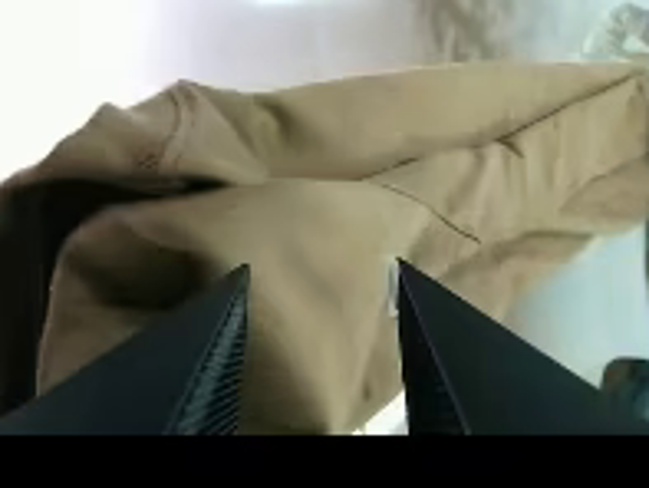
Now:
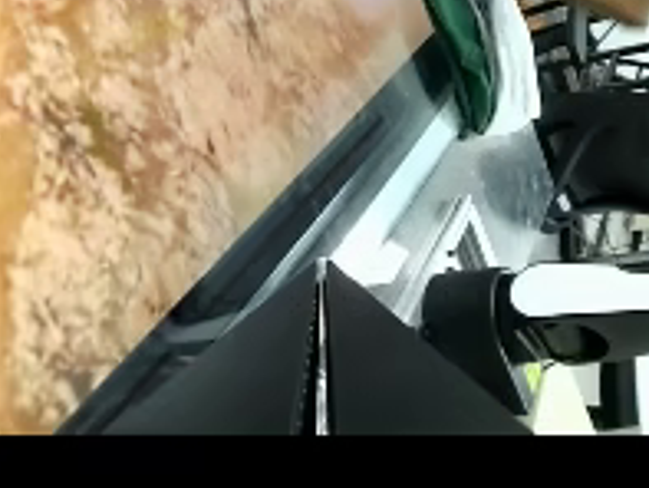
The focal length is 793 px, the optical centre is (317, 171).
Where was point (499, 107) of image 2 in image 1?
out of view
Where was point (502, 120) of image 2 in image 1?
out of view
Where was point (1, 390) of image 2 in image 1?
out of view
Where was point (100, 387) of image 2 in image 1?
out of view
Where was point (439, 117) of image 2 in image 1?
out of view
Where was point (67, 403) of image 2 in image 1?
out of view
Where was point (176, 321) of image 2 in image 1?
out of view
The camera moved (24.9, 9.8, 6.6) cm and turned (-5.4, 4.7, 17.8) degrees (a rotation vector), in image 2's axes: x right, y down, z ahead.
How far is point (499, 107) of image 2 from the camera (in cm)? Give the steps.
In image 1: out of view, so can't triangulate
Estimated depth ≈ 96.2 cm
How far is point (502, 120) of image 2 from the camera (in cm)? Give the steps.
In image 1: out of view, so can't triangulate
Estimated depth ≈ 98.0 cm
